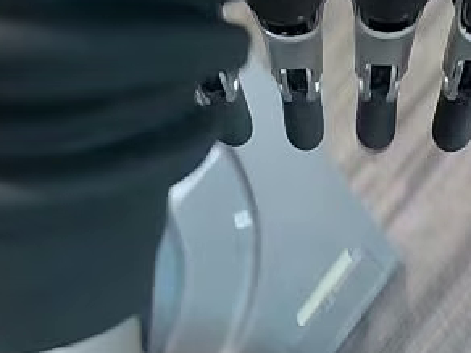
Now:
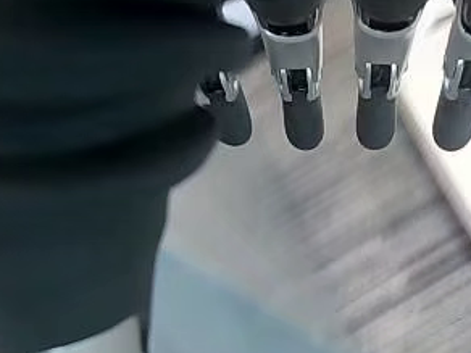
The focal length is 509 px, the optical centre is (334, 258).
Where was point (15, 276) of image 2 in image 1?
on the gripper
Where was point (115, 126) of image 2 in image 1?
on the gripper
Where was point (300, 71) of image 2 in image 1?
on the gripper
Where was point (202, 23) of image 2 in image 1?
on the gripper
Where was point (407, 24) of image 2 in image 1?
on the gripper
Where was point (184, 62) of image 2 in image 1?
on the gripper
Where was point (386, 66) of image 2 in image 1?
on the gripper
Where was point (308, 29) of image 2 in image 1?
on the gripper
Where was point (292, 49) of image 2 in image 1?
on the gripper
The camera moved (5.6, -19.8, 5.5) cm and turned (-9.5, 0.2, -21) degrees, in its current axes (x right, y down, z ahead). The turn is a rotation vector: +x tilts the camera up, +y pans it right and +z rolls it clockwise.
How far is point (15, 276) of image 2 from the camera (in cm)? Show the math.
Same point in image 1: it moves with the camera, so can't triangulate
Depth by eye ≈ 7.3 cm
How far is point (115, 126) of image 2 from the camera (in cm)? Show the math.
Same point in image 1: it moves with the camera, so can't triangulate
Depth by eye ≈ 6.0 cm
